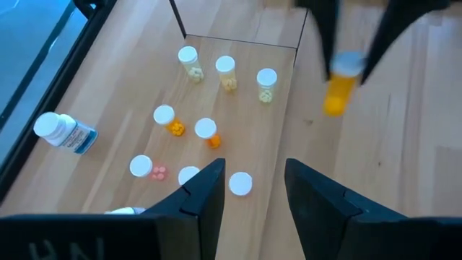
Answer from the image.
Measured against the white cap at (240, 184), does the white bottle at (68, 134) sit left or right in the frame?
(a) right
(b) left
(b)
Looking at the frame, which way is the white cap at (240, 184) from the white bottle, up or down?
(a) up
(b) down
(b)
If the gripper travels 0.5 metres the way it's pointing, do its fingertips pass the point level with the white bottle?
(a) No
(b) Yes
(b)
